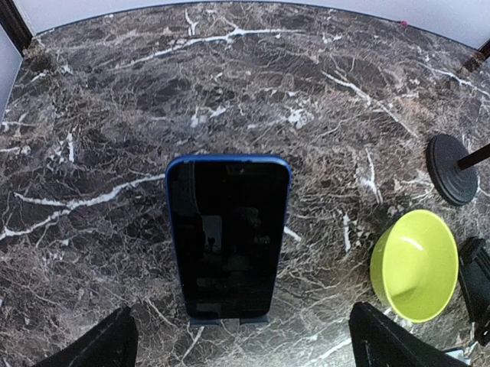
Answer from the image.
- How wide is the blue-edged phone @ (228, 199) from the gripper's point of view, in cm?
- Roughly 6.9 centimetres.
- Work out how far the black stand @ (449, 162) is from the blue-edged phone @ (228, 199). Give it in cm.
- Roughly 33.7 centimetres.
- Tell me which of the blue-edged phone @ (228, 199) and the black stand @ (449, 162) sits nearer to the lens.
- The blue-edged phone.
